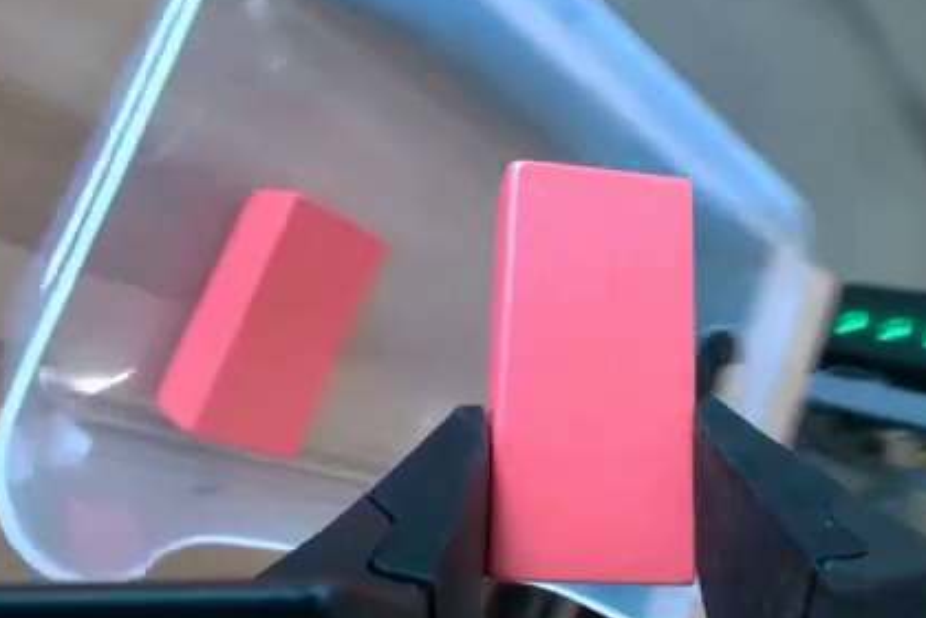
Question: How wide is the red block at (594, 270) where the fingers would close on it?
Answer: The true width of the red block at (594, 270) is 2.9cm.

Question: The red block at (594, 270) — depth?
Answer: The depth of the red block at (594, 270) is 10.5cm.

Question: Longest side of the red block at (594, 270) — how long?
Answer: The true length of the red block at (594, 270), not its pixel size, is 5.9cm.

